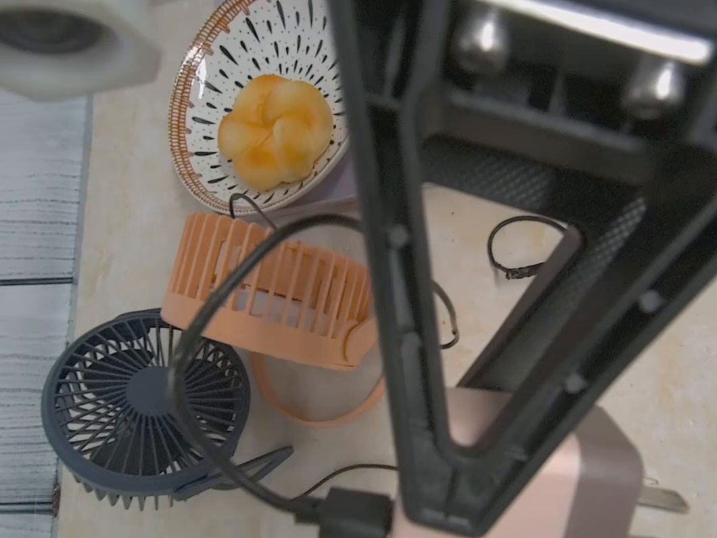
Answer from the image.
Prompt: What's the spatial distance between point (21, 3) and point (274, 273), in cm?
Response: A straight line from point (21, 3) to point (274, 273) would be 18.6 cm long.

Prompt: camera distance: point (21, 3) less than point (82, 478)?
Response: yes

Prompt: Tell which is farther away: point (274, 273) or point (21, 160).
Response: Between point (274, 273) and point (21, 160), the object deeper in the scene is point (21, 160).

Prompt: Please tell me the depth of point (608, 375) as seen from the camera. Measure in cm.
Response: Point (608, 375) appears at a camera distance of 6.0 cm.

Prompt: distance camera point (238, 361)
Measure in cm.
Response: From where the picture was taken, point (238, 361) is about 35.2 cm away.

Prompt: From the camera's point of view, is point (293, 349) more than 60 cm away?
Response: no

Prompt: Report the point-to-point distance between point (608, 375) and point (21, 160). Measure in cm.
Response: The actual distance between point (608, 375) and point (21, 160) is close to 59.9 cm.

